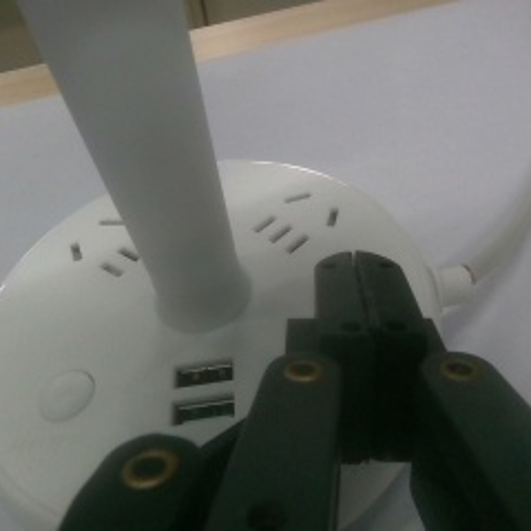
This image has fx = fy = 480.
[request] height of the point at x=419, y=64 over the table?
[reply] 0cm
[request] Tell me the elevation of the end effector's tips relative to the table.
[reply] 3cm
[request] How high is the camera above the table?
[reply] 12cm
